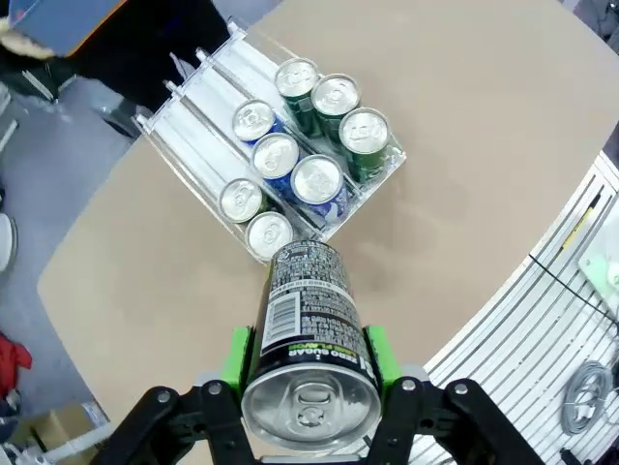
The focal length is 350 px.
Please tell me the depth of the blue can located at (254, 120) as seen from the camera. Use a full sentence. The image puts the blue can located at (254, 120) at a depth of 14.6in.
How wide must the gripper open to fit around the blue can located at (254, 120)? Use a full sentence. The estimated width of the blue can located at (254, 120) is 1.9in.
How far away does the dark cylindrical can located at (297, 77) sit from the point where this was shot? Use a full sentence. Seen from the camera, the dark cylindrical can located at (297, 77) lies at a depth of 14.4in.
